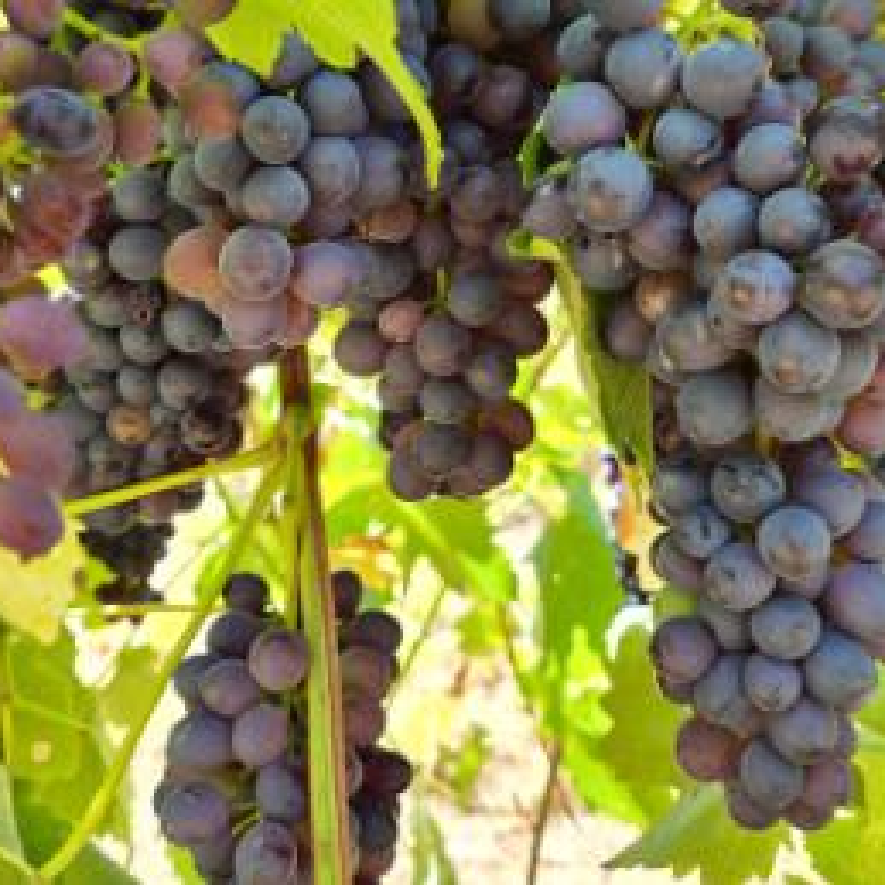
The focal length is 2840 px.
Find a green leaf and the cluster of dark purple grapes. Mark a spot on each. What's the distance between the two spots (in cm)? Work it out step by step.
Green leaf: at (599, 363), depth ≈ 58.5 cm
Cluster of dark purple grapes: at (773, 620), depth ≈ 54.9 cm
Offset across the image ≈ 6.0 cm
Depth offset = 58.5 − 54.9 = 3.6 cm
Total distance = √(offset across the image² + depth offset²) = √(6.0² + 3.6²) = 7.0 cm
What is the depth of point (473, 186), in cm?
58.4
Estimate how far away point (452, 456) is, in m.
0.639
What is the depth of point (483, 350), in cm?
61.7
